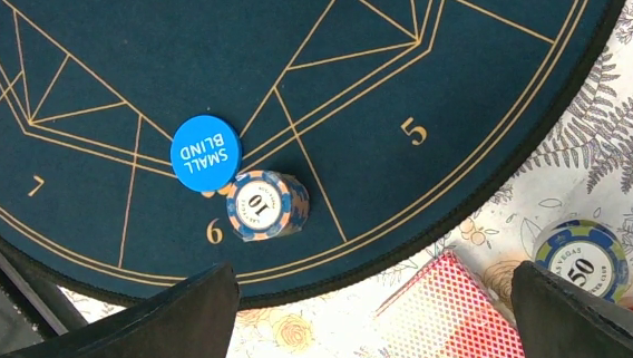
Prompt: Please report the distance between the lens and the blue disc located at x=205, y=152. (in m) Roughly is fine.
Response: The camera is separated from the blue disc located at x=205, y=152 by 0.33 metres.

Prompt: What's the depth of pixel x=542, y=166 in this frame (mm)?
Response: In camera coordinates, pixel x=542, y=166 has a depth of 266 millimetres.

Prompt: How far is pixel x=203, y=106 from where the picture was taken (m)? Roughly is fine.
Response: Pixel x=203, y=106 has a depth from the camera of 0.34 metres.

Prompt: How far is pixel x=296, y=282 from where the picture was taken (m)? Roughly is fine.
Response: Measured from the camera, pixel x=296, y=282 is 0.31 metres away.

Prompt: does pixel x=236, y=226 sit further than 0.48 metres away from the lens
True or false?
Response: false

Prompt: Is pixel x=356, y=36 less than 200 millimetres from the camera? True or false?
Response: false

